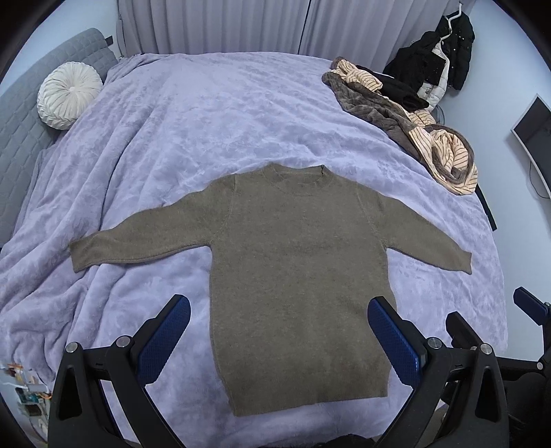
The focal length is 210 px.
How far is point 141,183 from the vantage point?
50.1 cm

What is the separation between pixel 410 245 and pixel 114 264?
0.74 meters

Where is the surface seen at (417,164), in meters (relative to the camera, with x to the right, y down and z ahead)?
(0.507, -0.254, 0.618)

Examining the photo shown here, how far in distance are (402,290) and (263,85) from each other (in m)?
0.91

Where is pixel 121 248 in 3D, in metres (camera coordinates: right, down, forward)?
(-0.349, 0.032, 0.386)

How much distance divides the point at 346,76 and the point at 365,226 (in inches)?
32.30

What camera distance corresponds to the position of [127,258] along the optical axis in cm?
38.2

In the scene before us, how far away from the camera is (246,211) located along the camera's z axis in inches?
19.25

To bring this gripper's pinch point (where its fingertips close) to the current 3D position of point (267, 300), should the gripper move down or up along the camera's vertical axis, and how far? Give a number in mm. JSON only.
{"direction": "down", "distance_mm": 95}

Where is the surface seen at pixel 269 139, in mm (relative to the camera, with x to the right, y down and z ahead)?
(-21, -289, 602)

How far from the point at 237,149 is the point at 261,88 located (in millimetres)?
392

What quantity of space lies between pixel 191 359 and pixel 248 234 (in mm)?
295

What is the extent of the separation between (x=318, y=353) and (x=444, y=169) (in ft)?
2.54

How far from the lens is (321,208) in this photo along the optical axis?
509 mm

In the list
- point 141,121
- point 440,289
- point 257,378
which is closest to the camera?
point 257,378

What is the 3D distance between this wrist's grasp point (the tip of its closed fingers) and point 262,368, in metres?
0.30

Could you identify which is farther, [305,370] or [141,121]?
[141,121]

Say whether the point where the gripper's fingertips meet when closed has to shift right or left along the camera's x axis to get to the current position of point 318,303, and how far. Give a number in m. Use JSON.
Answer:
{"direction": "right", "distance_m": 0.085}

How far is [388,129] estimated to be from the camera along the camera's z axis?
0.66 metres

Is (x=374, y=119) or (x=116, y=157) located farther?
(x=374, y=119)

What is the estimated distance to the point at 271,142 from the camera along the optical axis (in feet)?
1.96

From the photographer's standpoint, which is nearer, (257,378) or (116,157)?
(257,378)

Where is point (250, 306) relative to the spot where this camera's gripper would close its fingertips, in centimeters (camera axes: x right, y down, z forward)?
(-5.1, 10.6, 26.8)

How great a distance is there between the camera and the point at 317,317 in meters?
0.40

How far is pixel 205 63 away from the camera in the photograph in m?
0.85

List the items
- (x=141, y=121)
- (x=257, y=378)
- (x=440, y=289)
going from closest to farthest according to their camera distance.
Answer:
(x=257, y=378), (x=440, y=289), (x=141, y=121)

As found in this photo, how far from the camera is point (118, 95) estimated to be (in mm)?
563
